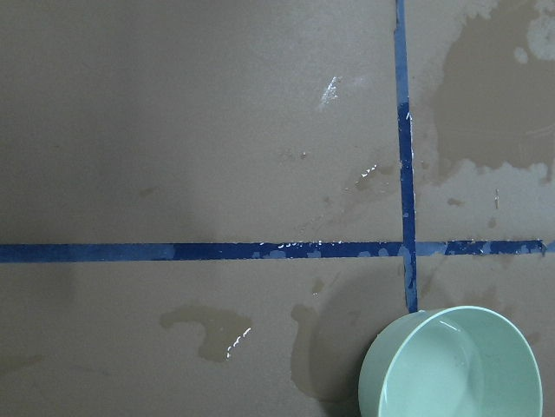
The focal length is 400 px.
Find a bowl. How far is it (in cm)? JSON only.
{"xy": [457, 360], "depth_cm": 27.7}
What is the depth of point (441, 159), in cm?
29.6
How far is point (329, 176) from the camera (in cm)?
26.8
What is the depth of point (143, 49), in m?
0.24
